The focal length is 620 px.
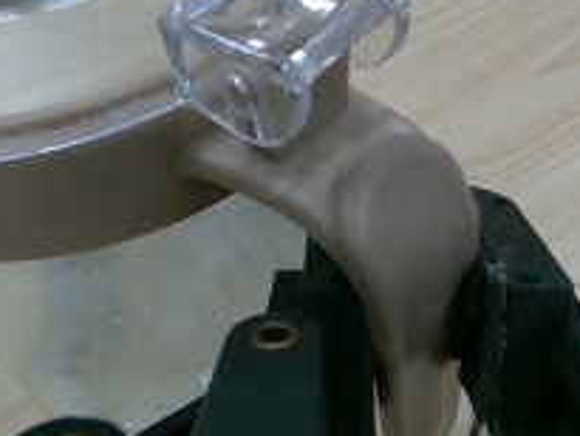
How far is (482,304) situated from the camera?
3.12 inches

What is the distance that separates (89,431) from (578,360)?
0.166 ft

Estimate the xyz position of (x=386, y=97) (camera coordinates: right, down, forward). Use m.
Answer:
(0.032, -0.040, 0.203)

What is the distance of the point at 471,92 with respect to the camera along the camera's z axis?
0.200 m

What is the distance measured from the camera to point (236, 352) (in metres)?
0.069

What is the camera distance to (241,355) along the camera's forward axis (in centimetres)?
6.8

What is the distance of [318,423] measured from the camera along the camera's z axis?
0.057m

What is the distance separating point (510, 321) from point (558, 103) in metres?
0.145

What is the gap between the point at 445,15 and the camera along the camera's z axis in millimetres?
231

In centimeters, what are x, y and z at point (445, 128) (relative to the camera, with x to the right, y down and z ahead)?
(5.0, -2.8, 19.0)

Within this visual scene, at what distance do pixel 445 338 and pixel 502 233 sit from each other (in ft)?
0.056

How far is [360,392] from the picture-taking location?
0.079m

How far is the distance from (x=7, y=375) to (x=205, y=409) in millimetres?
99

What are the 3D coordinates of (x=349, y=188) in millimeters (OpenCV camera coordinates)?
(7, -4, 74)

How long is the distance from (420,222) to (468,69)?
149mm

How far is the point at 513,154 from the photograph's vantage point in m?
0.181

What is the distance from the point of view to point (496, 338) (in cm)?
7.4
